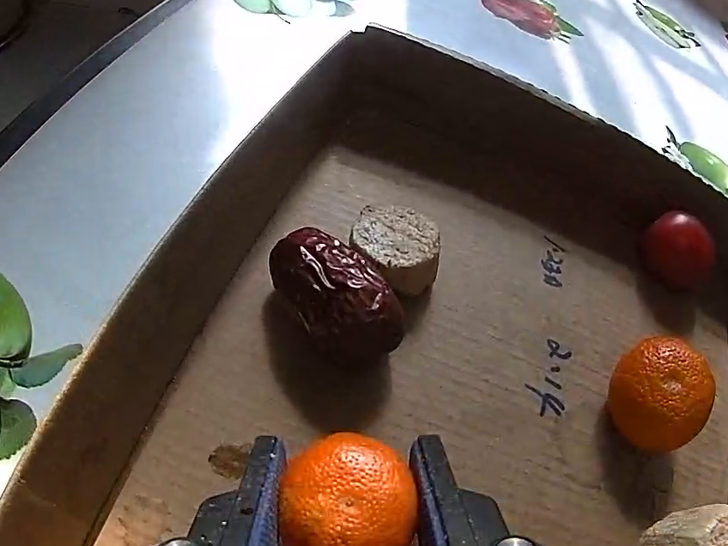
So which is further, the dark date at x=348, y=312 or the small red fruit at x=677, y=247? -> small red fruit
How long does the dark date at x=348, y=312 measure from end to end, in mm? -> 42
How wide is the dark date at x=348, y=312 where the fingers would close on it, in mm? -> 24
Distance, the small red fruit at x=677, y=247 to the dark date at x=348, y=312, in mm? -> 135
